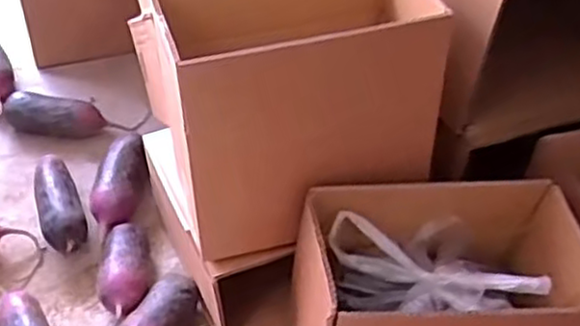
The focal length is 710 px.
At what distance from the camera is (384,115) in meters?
0.712

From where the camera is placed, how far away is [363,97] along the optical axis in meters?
0.691

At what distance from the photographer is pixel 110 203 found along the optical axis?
0.933 metres

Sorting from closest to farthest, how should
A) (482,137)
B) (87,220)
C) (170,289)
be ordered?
(170,289) < (87,220) < (482,137)

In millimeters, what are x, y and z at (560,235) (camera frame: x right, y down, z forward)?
(263, 71, 713)

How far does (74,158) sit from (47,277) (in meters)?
0.207

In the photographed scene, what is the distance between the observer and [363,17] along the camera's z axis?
2.614 feet

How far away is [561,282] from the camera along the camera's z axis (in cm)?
72.0

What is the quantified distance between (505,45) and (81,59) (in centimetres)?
69.5

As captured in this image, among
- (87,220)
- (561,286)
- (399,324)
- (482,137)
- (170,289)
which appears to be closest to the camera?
(399,324)

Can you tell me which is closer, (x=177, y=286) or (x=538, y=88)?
(x=177, y=286)

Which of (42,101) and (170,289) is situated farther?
(42,101)

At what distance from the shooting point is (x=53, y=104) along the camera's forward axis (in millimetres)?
1048

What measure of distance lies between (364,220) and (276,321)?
230mm

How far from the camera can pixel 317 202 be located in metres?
0.702

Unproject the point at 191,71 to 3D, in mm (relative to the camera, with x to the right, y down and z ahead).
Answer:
(-85, -79, 605)

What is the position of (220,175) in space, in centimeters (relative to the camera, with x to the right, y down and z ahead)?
(-6.8, 1.2, 68.6)

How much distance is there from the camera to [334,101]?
0.687m

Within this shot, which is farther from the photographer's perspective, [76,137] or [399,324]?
[76,137]

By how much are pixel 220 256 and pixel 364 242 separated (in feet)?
0.499

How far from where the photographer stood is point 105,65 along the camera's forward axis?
118.8 cm

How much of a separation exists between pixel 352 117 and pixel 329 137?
0.029 metres

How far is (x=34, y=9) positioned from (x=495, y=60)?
0.755 metres
